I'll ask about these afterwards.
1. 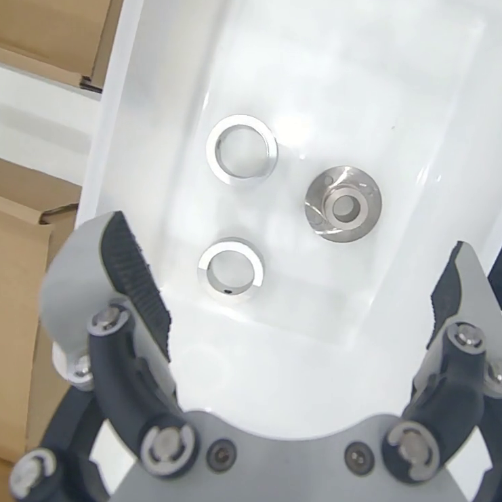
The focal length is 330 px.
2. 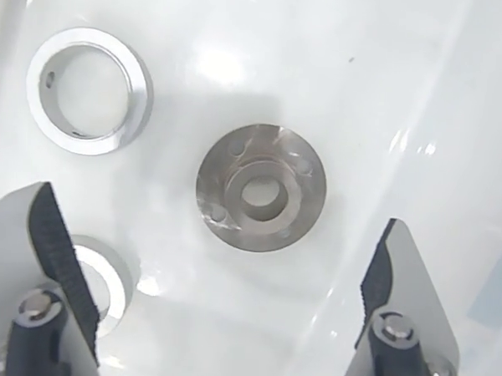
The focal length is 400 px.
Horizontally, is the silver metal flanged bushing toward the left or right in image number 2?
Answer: left
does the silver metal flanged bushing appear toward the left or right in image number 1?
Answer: right
